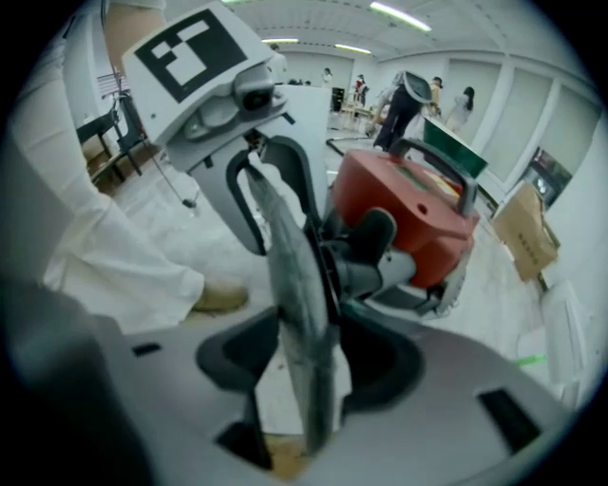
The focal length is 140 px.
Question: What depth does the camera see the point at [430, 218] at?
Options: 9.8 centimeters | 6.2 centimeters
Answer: 9.8 centimeters

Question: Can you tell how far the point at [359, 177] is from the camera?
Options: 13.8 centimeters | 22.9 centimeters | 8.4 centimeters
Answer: 13.8 centimeters

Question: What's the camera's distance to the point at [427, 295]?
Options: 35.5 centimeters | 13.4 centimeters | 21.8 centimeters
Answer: 13.4 centimeters

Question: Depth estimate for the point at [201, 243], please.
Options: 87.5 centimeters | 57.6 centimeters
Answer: 57.6 centimeters

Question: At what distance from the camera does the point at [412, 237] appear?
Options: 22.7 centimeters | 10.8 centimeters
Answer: 10.8 centimeters

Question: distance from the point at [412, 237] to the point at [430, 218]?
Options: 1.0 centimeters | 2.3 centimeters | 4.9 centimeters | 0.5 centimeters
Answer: 2.3 centimeters

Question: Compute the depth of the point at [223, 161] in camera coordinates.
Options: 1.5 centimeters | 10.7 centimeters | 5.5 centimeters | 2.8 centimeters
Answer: 10.7 centimeters

